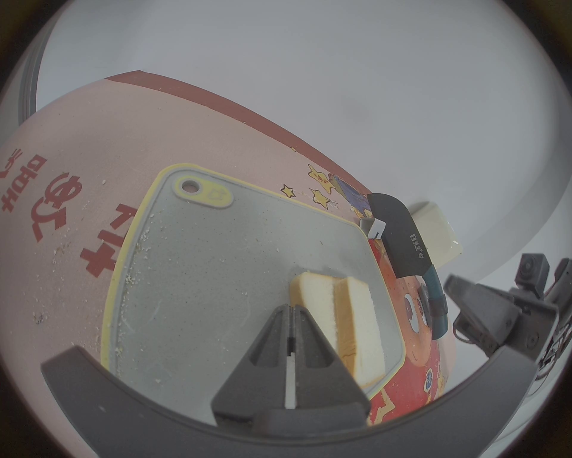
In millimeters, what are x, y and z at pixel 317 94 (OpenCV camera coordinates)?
(66, -301, 273)

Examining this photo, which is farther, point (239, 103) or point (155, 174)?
point (239, 103)

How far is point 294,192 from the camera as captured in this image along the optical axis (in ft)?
0.606

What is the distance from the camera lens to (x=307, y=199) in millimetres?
194

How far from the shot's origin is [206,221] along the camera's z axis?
0.095 m

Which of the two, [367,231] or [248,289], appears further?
[367,231]

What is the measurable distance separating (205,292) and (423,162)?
0.635 m

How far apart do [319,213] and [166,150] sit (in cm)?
17.4

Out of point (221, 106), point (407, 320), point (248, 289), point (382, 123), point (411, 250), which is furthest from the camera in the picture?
point (382, 123)

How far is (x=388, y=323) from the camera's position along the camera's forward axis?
14.1 cm

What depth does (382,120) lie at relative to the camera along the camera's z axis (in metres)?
0.307

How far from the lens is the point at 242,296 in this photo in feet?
0.271

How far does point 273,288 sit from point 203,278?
0.043 m

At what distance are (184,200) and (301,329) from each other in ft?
0.344

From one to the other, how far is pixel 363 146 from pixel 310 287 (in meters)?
0.426

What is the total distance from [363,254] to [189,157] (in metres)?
0.225

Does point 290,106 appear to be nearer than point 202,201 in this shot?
No

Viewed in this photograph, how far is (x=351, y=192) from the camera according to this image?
1.093 ft

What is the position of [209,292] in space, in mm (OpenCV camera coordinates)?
(-41, 33, 73)

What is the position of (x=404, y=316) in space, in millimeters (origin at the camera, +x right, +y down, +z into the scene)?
(171, 128, 175)

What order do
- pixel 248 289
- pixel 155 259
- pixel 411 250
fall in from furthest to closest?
1. pixel 411 250
2. pixel 248 289
3. pixel 155 259

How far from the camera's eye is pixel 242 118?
241 mm

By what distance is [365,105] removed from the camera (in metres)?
0.283
